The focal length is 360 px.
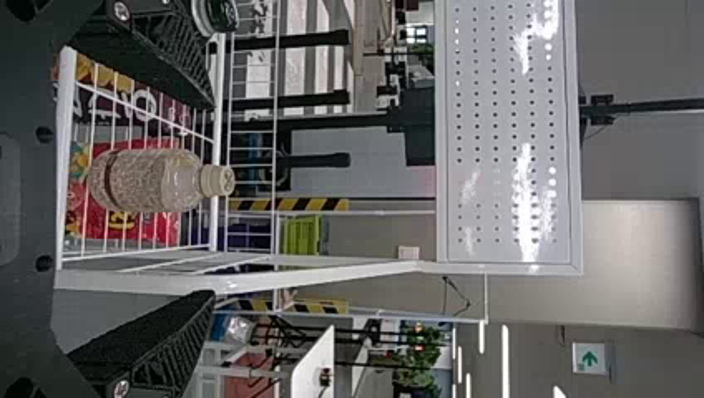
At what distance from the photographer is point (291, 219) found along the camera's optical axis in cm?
195.7

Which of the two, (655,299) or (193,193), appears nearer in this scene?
(193,193)

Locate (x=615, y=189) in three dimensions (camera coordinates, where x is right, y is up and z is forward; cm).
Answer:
(178.2, 5.3, 247.1)

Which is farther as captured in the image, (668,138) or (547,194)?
(668,138)

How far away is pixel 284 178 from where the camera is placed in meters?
2.292

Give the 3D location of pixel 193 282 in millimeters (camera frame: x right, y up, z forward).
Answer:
(-129, -67, 282)

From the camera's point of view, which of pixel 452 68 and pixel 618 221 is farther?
pixel 618 221

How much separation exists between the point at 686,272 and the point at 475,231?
6.932 ft

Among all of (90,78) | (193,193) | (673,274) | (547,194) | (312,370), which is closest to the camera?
(193,193)

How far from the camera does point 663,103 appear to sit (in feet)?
4.218

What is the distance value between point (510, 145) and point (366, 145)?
1.805 meters

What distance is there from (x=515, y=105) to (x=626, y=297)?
1.984m

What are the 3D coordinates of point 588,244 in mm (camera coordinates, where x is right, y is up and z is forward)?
(1278, -261, 1978)

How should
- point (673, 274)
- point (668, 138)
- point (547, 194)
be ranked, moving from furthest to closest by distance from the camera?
point (668, 138), point (673, 274), point (547, 194)

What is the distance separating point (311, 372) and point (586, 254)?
1.596 metres

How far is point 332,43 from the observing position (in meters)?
1.784

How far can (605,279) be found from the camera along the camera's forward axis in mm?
1943

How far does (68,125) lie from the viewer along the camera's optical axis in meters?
0.323

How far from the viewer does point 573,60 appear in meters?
0.495

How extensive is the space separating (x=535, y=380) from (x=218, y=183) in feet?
11.329

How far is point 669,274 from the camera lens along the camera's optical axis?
1.887 meters

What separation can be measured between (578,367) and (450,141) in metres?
3.035

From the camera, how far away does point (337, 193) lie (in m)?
2.272
